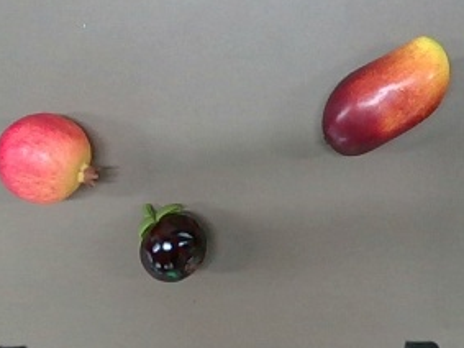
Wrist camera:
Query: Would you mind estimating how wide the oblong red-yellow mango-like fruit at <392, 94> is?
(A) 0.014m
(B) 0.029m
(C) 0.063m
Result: C
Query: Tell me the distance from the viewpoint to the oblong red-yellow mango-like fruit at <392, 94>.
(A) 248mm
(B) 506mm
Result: B
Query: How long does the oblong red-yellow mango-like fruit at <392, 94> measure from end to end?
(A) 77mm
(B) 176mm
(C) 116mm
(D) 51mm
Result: C
